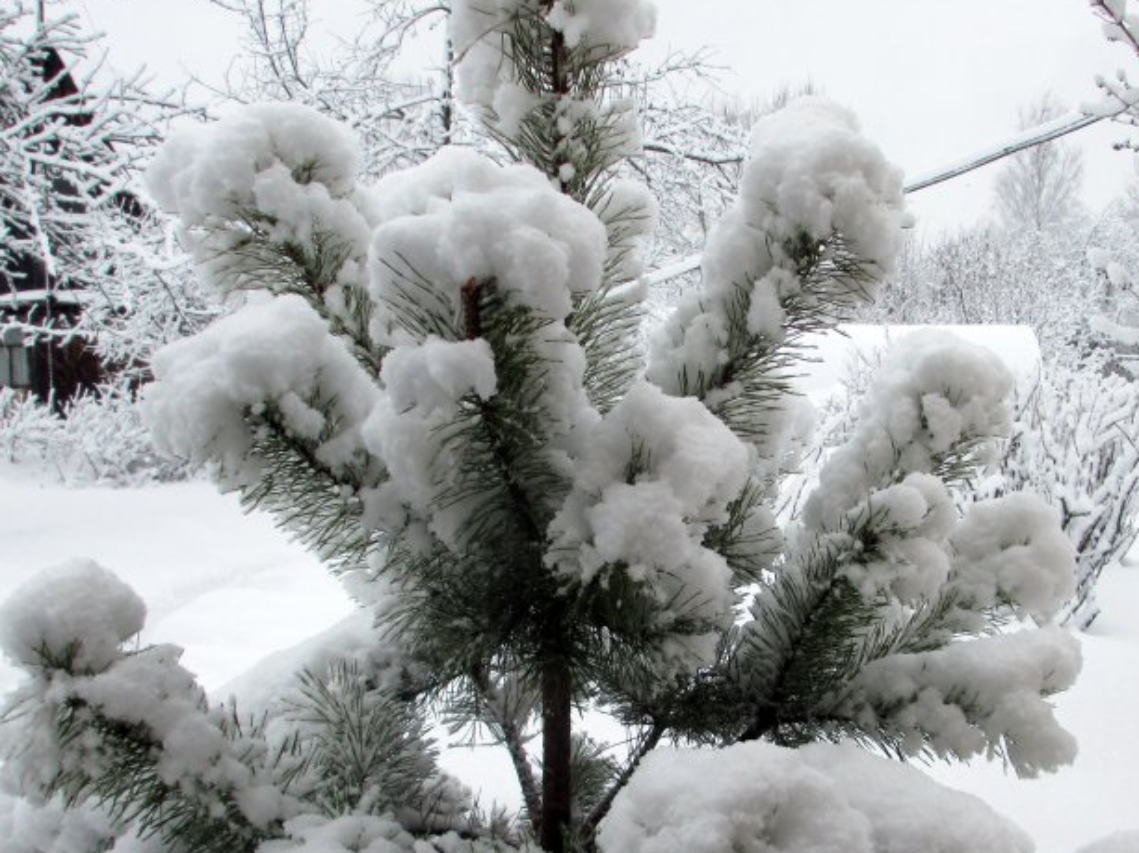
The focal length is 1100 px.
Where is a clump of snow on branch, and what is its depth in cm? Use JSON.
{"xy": [783, 259], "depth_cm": 134.8}
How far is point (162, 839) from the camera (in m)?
1.36
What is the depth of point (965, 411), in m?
1.47
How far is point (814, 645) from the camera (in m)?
1.48
